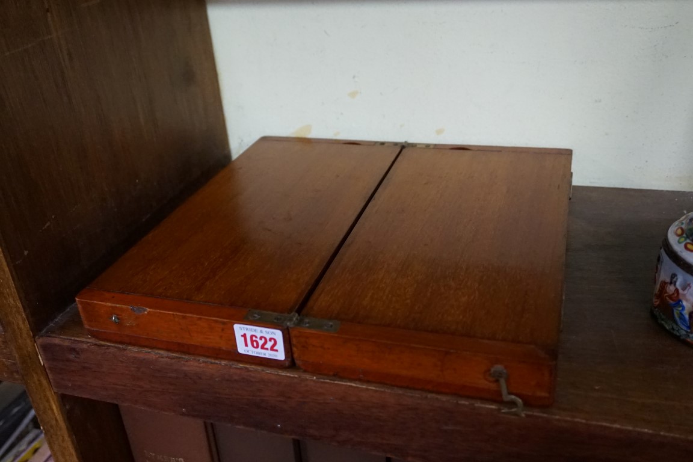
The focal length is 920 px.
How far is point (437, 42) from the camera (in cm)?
86.2
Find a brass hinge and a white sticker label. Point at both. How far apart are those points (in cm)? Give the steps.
Brass hinge: pixel (292, 320), depth ~ 63.8 cm
White sticker label: pixel (259, 341), depth ~ 64.7 cm
Difference in the image plane ~ 2.8 cm
Depth difference = 64.7 - 63.8 = 0.9 cm
Straight-line distance = sqrt(difference in the image plane**2 + depth difference**2) = sqrt(2.8**2 + 0.9**2) = 2.9 cm
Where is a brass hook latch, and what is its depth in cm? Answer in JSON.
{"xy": [504, 391], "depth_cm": 60.2}
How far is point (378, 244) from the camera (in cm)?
72.0
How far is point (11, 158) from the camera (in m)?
0.67
